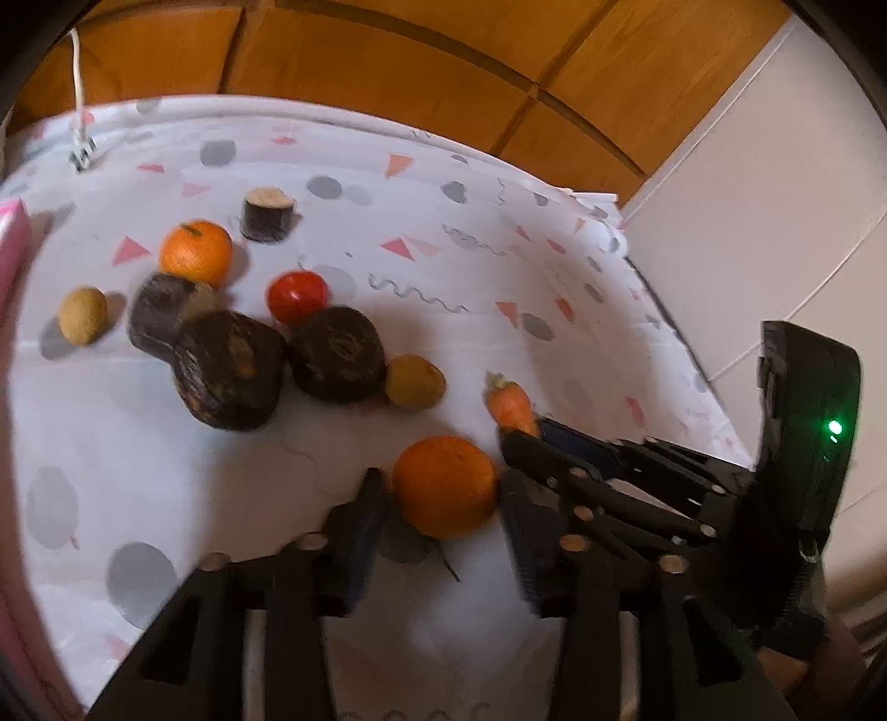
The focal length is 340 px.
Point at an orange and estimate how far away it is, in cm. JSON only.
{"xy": [444, 479], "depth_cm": 10.6}
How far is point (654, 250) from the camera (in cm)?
58.1
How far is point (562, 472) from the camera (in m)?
0.138
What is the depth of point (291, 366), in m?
0.131
